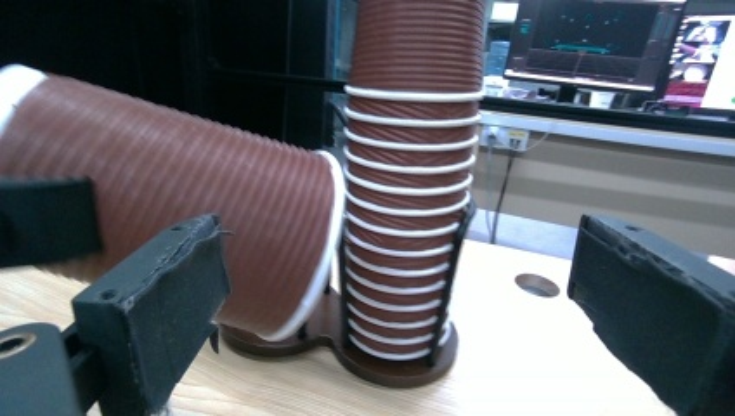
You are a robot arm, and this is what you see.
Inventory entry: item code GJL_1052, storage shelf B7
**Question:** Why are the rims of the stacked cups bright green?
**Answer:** They aren't green; they are white

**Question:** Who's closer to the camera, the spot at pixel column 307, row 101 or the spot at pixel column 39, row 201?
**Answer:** The spot at pixel column 39, row 201

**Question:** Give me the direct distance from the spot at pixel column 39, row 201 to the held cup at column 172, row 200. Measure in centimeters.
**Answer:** 3.2 cm

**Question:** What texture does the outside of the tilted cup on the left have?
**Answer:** Ridged, with many parallel ripples

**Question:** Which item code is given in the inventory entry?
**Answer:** GJL_1052

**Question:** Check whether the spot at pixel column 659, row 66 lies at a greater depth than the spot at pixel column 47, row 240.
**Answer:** Yes

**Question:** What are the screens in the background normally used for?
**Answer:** Displaying images from a computer

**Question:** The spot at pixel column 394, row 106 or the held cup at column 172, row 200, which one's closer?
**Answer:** The held cup at column 172, row 200

